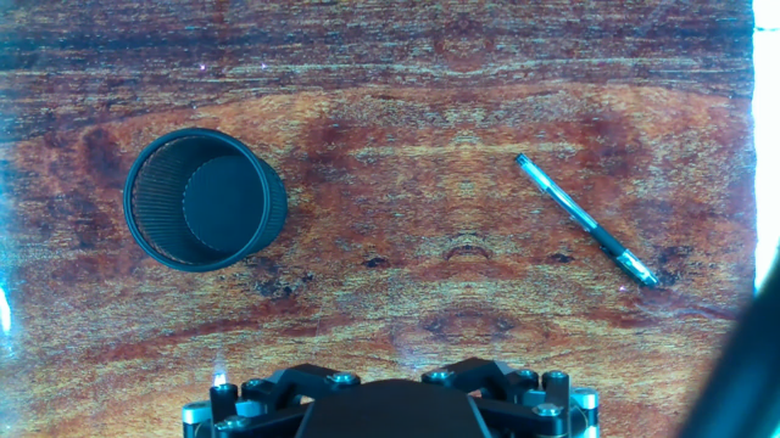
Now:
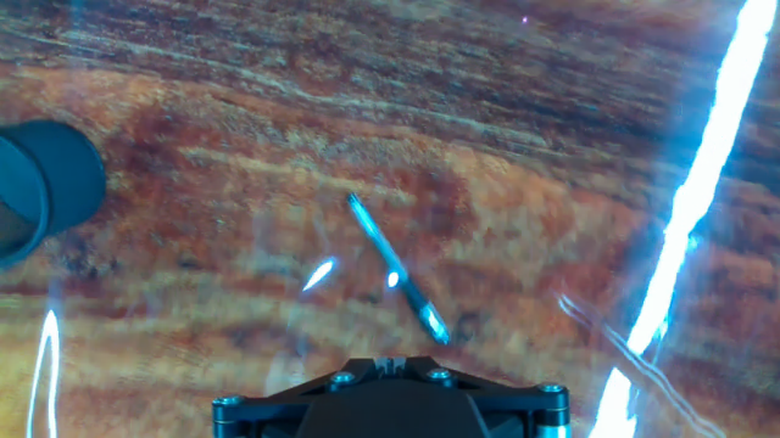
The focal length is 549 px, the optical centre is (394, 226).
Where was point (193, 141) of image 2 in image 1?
[361, 142]
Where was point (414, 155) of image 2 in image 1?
[572, 104]
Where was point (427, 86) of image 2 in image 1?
[568, 37]
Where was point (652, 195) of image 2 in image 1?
out of view
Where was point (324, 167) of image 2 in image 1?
[487, 137]
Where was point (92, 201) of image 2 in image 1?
[282, 215]
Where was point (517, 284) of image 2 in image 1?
[708, 209]
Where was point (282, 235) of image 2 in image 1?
[459, 214]
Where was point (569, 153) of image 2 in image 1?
[723, 68]
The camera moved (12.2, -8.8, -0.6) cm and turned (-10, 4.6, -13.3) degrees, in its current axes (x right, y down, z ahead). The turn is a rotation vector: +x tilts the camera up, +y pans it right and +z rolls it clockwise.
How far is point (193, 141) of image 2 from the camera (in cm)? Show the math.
Same point in image 1: (361, 142)
Lens distortion: small
Without the rotation = (361, 142) rotated by (10, -4.6, 13.3) degrees = (347, 29)
Disparity in x = 347 - 193 = 154 px
Pixels from centre = 347 - 394 = -47 px
Depth = (focal length * move right - pixels from centre * move ahead) / disparity = (549 * 12.2 - (-47) * (-0.6)) / 154 = (6697.8 - 28.2) / 154 = 6669.6 / 154 = 43.3 cm
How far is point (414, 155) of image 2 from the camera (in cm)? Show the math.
Same point in image 1: (572, 104)
Lens distortion: small
Without the rotation = (572, 104) rotated by (10, -4.6, 13.3) degrees = (567, 45)
Disparity in x = 567 - 414 = 153 px
Pixels from centre = 567 - 394 = 173 px
Depth = (focal length * move right - pixels from centre * move ahead) / disparity = (549 * 12.2 - 173 * (-0.6)) / 153 = (6697.8 - (-103.8)) / 153 = 6801.6 / 153 = 44.5 cm
